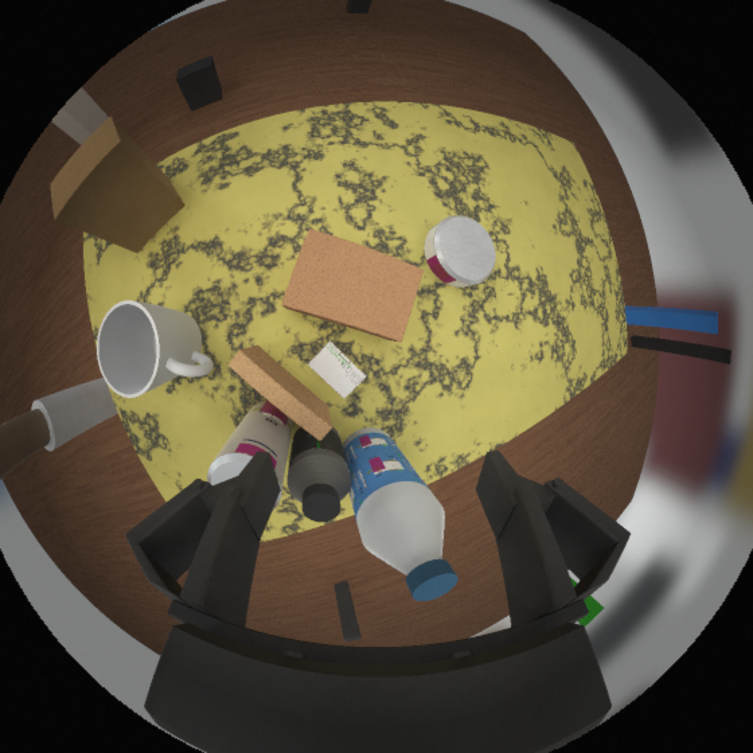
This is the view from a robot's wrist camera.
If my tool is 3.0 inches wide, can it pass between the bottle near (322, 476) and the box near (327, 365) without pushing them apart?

Nope

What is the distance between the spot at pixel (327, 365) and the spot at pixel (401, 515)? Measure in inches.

6.4

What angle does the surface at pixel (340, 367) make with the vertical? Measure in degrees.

90

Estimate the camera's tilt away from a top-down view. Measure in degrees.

17

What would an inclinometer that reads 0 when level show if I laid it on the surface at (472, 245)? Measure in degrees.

0

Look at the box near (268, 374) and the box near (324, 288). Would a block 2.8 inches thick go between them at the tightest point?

Nope

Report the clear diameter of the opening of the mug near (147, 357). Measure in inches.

2.9

